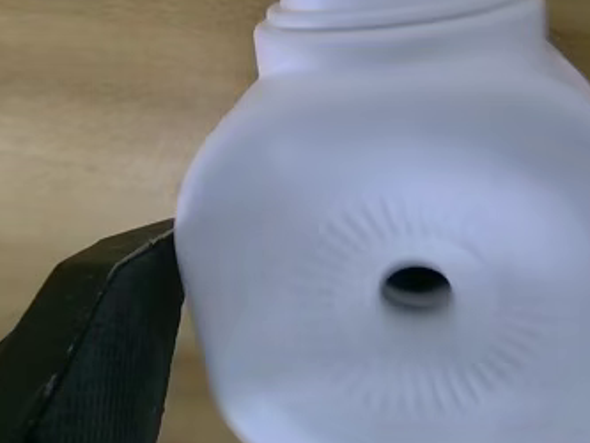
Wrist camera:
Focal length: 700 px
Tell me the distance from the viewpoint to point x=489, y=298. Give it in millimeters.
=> 81 mm.
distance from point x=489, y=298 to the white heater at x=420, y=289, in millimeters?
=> 9 mm.
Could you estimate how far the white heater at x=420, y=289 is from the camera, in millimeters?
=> 85 mm.
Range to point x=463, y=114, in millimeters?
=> 73 mm.
